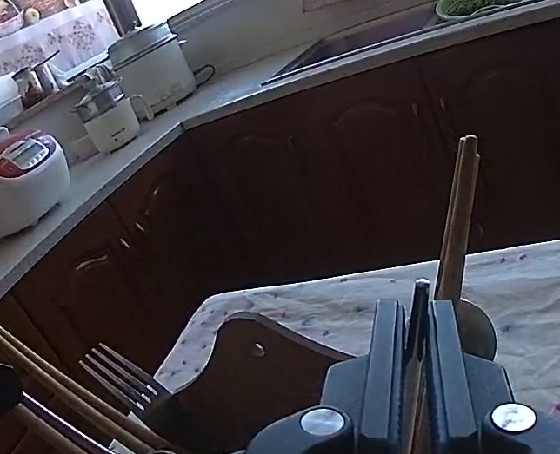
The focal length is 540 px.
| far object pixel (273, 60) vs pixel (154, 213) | Pixel (273, 60). |
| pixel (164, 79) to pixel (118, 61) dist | 0.6 feet. |
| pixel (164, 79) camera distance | 5.9 feet. |
